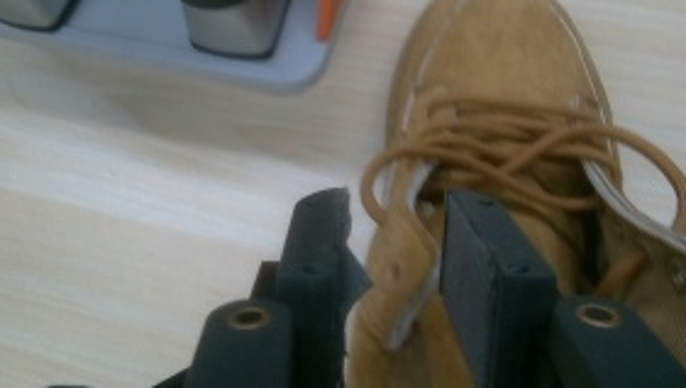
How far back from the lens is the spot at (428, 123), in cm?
About 19.8 cm
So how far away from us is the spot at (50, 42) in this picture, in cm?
About 33.0 cm
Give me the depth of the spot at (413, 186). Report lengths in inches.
About 6.5 in
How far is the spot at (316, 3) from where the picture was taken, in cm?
About 31.2 cm
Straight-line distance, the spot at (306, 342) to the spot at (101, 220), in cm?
About 25.2 cm
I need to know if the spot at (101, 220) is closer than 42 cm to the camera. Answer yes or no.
Yes
